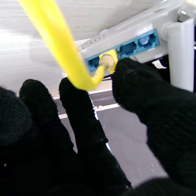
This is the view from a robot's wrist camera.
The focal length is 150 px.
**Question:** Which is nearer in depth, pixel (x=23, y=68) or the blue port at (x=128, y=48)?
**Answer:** That would be the blue port at (x=128, y=48).

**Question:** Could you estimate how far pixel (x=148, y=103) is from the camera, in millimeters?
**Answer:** 69 mm.

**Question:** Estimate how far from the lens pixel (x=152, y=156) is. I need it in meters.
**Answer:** The camera is 0.525 m from pixel (x=152, y=156).

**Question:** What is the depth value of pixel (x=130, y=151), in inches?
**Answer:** Pixel (x=130, y=151) sits about 19.5 in away.

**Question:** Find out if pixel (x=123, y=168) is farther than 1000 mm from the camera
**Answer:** No

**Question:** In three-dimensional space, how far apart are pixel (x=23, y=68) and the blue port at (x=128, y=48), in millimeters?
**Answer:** Around 192 mm.

